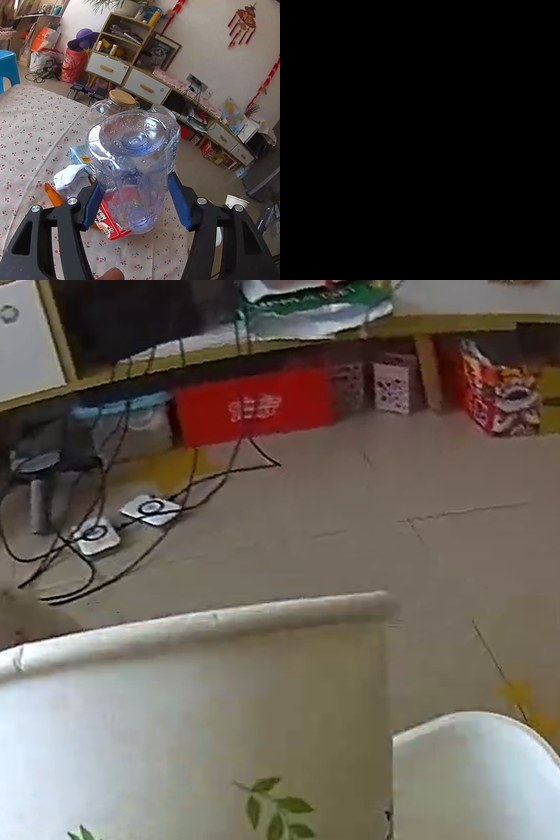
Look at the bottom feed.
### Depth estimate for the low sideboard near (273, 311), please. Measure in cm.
102.3 cm.

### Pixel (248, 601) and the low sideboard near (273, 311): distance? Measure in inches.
19.9 in.

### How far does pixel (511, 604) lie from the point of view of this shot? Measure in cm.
78.4 cm.

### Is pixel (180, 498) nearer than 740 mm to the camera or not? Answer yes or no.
No.

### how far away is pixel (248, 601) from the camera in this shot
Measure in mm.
825 mm.

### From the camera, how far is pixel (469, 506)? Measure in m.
0.968 m.

